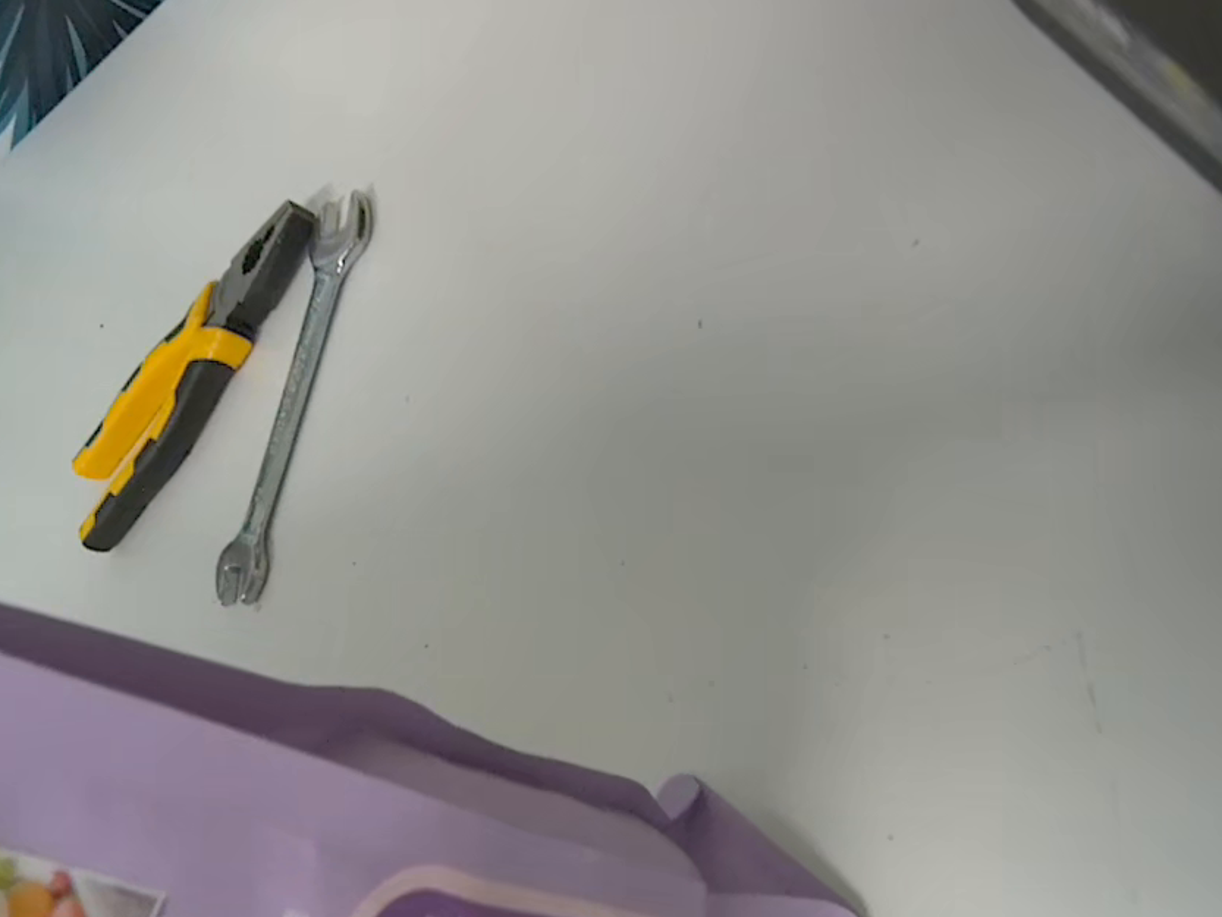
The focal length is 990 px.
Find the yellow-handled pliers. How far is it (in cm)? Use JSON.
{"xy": [145, 436], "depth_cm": 42.0}
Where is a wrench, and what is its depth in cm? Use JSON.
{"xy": [351, 216], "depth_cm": 36.3}
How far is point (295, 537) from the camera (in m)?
0.361
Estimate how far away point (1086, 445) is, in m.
0.189
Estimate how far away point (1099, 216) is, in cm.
19.4
